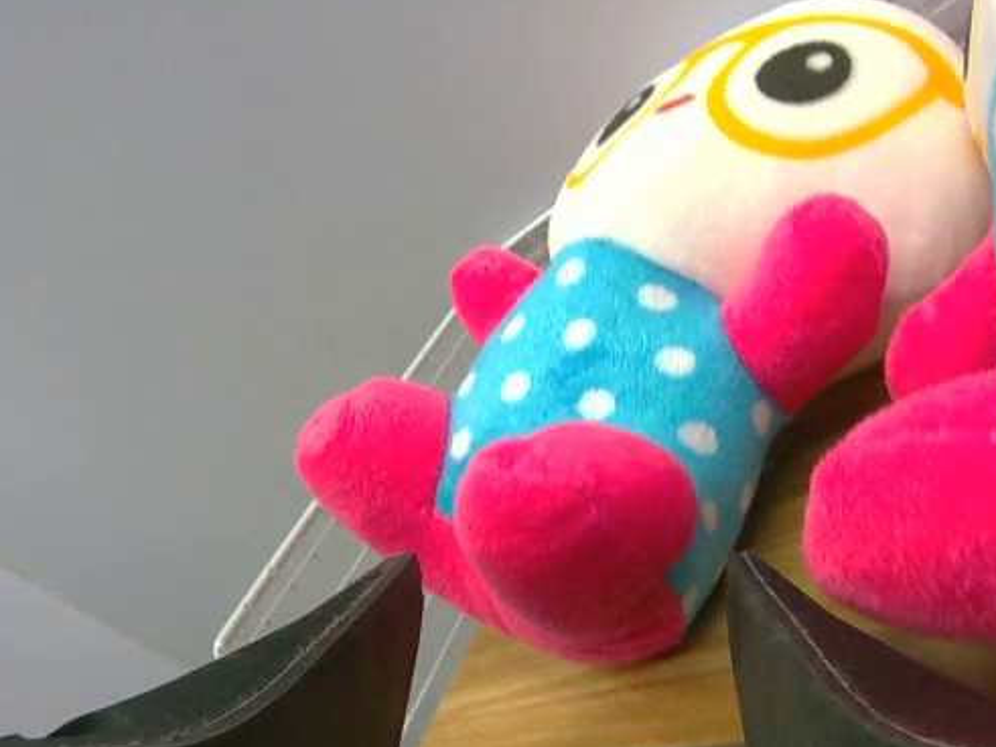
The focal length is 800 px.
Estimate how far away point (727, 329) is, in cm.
17.2
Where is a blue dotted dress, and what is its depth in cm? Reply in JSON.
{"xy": [613, 342], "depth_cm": 17.2}
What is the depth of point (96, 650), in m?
0.723
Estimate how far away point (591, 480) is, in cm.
13.9
